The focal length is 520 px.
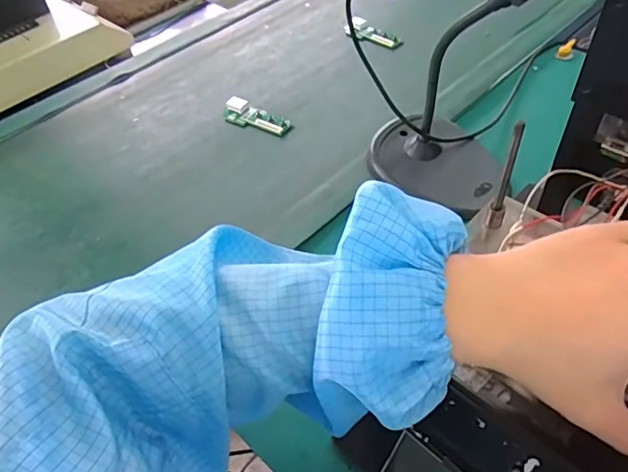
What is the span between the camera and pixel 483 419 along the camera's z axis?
0.324m

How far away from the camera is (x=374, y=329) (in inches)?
8.68

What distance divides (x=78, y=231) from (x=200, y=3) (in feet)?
2.226

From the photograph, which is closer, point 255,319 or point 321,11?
point 255,319

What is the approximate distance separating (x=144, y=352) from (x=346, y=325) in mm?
93

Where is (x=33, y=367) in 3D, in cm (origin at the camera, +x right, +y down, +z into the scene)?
(-12.5, 5.9, 23.2)

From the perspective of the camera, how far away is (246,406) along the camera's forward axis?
0.267 m

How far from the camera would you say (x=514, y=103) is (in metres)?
0.664

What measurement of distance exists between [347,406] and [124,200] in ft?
1.399

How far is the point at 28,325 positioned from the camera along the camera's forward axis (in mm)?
248

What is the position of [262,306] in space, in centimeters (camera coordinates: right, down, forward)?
(-2.5, 3.3, 24.8)

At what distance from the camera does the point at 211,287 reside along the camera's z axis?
251 millimetres

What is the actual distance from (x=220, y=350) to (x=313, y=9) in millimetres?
782

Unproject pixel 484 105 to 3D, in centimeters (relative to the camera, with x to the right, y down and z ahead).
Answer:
(21.7, -16.5, 66.3)

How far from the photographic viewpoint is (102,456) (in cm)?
21.7

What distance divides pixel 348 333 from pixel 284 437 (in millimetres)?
196

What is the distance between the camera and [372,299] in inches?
8.75

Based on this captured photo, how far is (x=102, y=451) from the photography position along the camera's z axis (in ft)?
0.716

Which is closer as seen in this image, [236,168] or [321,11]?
[236,168]

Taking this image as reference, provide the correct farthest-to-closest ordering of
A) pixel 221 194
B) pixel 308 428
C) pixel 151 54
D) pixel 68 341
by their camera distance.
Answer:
1. pixel 151 54
2. pixel 221 194
3. pixel 308 428
4. pixel 68 341

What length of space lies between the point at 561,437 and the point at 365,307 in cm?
17.3

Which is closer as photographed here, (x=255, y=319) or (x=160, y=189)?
(x=255, y=319)

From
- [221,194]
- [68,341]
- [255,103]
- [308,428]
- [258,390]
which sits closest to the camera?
[68,341]
